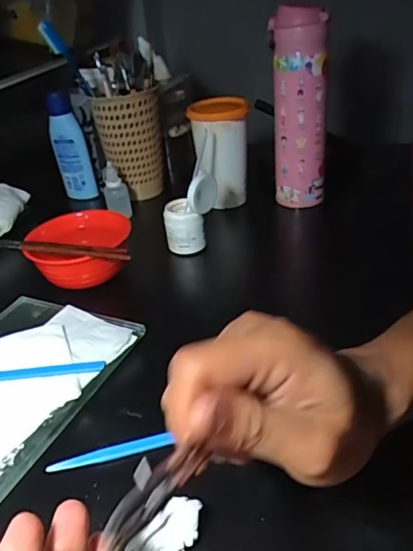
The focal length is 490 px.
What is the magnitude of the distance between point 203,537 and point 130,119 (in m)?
0.496

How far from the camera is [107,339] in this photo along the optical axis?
42.0 centimetres

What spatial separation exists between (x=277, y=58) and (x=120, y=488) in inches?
17.71

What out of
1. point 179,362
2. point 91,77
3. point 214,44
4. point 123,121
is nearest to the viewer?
point 179,362

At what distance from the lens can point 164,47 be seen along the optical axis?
1.120 meters

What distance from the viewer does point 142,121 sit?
0.627m

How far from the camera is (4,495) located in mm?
313

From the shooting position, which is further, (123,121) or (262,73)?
(262,73)

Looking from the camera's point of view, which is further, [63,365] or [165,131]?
[165,131]

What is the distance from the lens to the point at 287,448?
0.203 metres

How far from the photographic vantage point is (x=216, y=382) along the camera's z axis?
19.9cm

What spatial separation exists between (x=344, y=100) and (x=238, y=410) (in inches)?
35.84

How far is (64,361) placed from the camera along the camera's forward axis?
1.314 feet

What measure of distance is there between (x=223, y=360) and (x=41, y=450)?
0.681 ft

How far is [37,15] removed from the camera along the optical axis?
65.3cm

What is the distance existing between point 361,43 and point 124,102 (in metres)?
0.400

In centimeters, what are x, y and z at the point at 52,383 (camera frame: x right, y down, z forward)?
(-12.1, 8.4, 38.2)

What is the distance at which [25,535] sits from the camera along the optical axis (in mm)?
184

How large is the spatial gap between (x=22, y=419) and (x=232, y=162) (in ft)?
1.274

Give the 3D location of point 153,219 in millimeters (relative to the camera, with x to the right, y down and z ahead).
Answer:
(-75, -78, 687)

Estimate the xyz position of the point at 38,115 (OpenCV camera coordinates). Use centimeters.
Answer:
(-23.4, -22.3, 68.5)

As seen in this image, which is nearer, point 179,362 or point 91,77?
point 179,362

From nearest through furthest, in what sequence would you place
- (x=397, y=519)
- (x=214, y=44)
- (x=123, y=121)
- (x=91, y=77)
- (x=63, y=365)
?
(x=397, y=519)
(x=63, y=365)
(x=123, y=121)
(x=91, y=77)
(x=214, y=44)
